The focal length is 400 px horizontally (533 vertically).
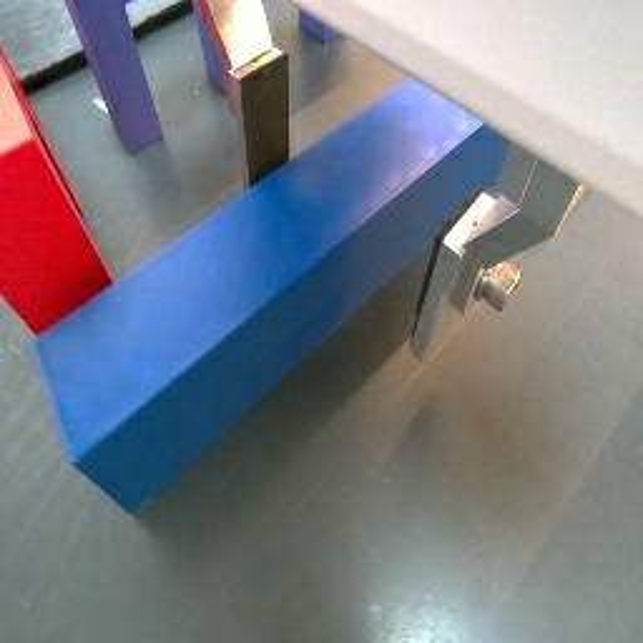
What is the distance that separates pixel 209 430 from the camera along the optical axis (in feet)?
0.444

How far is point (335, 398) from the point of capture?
0.147 m

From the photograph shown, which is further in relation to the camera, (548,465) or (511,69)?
(548,465)

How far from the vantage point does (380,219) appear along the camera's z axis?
0.140m

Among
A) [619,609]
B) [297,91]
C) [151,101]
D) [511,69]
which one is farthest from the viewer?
[297,91]

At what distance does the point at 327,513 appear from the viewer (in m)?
0.129

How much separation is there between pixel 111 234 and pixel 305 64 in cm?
14.3

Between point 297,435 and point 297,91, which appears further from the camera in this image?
point 297,91

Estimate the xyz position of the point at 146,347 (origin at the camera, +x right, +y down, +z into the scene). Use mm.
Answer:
(-49, 5, 115)

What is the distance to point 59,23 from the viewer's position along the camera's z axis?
0.258 meters

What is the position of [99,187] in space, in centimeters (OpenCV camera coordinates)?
(-11.2, -5.4, 20.4)

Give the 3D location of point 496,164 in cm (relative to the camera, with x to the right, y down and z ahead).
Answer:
(8.6, -5.7, 18.5)

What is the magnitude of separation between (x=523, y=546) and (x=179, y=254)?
0.429 ft

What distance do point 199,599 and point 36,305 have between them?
0.094 metres

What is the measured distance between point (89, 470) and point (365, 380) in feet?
0.304

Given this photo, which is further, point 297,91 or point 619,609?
point 297,91

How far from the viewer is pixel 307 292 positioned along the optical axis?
13.2 centimetres

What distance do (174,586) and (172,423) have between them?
3.8 cm

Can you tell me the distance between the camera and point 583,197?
0.189 m

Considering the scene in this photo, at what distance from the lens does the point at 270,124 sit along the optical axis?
0.170m

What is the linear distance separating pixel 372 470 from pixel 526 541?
50mm

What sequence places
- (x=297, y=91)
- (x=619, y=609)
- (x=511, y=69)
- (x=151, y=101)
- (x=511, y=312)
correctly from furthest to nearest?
(x=297, y=91)
(x=151, y=101)
(x=511, y=312)
(x=619, y=609)
(x=511, y=69)

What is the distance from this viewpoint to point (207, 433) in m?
0.135
